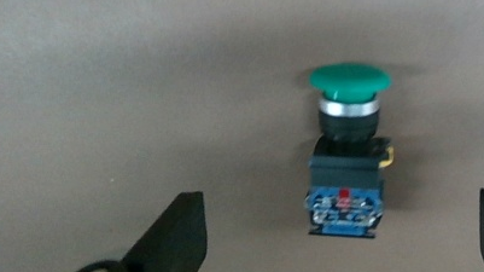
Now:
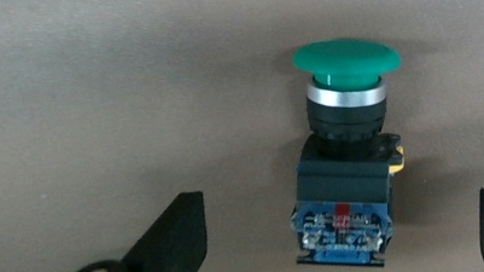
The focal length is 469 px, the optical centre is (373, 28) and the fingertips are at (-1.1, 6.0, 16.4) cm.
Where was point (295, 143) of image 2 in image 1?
[308, 142]
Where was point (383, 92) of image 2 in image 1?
[376, 105]
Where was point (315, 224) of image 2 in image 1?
[323, 204]
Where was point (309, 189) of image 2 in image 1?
[319, 177]
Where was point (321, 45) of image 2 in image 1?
[328, 68]
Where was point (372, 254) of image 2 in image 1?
[366, 229]
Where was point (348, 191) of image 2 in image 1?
[348, 180]
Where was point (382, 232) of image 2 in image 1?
[374, 212]
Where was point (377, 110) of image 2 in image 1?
[372, 118]
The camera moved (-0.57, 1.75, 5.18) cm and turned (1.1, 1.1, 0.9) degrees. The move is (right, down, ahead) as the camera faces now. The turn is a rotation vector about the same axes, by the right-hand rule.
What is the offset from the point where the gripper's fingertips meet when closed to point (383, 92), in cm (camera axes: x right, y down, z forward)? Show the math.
In image 1: (376, 105)
Lens distortion: small
Corrected for the turn = (376, 105) rotated by (-1.1, -1.1, -0.9) degrees = (368, 114)
Parallax in y = 114 - 92 = 22 px
Pixels from centre = 114 - 28 = 86 px
Depth = (focal length * move down - pixels from centre * move ahead) / parallax = (469 * 1.75 - 86 * 5.18) / 22 = (820.75 - 445.48) / 22 = 375.27 / 22 = 17.1 cm
Right of the camera = (x - centre x) * depth / focal length = (383 - 373) * 17.1 / 469 = 0.4 cm
Down from the camera = (y - centre y) * depth / focal length = (92 - 28) * 17.1 / 469 = 2.3 cm
From the fingertips = (right, down, depth) - fingertips = (0.4, 2.3, 17.1) - (-1.1, 6.0, 16.4) = (1.5, -3.7, 0.7) cm
Between the fingers? no
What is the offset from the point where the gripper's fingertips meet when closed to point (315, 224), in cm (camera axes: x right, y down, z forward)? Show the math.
In image 1: (323, 204)
Lens distortion: small
Corrected for the turn = (323, 204) rotated by (-1.1, -1.1, -0.9) degrees = (316, 216)
Parallax in y = 216 - 224 = -8 px, too small to triangulate
Depth by eye: about 16.5 cm
Right of the camera = (x - centre x) * depth / focal length = (315 - 373) * 16.5 / 469 = -2.0 cm
Down from the camera = (y - centre y) * depth / focal length = (224 - 28) * 16.5 / 469 = 6.9 cm
From the fingertips = (right, down, depth) - fingertips = (-2.0, 6.9, 16.5) - (-1.1, 6.0, 16.4) = (-0.9, 0.9, 0.1) cm
Between the fingers? yes
